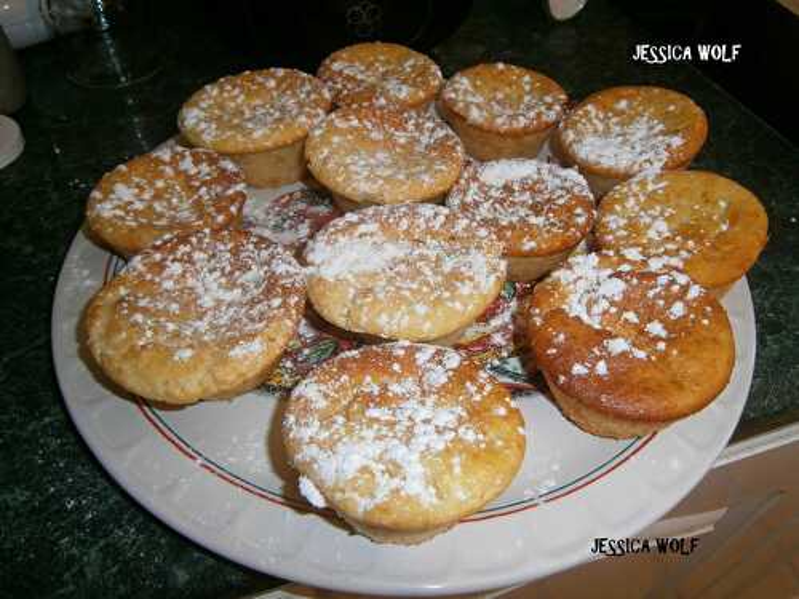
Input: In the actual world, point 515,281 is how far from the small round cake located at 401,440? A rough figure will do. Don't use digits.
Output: four inches
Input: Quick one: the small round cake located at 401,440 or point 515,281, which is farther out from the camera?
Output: point 515,281
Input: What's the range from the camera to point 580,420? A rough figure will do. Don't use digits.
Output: thirteen inches
